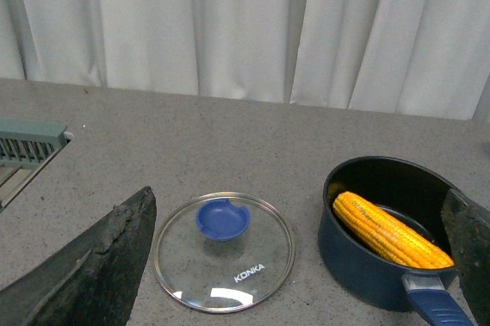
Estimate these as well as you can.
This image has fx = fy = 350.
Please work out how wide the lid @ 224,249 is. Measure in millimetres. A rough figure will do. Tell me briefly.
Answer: Just about 170 mm.
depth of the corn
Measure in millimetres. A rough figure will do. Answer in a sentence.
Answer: I'd estimate 375 mm.
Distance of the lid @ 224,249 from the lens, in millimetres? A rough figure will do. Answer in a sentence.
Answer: It's roughly 415 mm from the lens.
